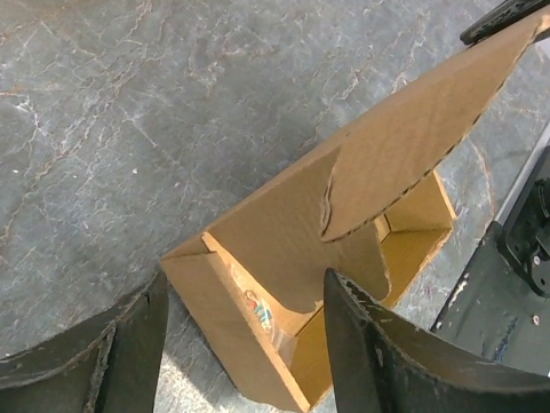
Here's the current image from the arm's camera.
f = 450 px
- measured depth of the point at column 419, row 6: 49.7cm
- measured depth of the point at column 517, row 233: 42.1cm
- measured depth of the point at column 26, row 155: 23.1cm
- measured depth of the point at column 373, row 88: 40.4cm
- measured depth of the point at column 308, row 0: 40.0cm
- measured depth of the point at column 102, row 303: 22.5cm
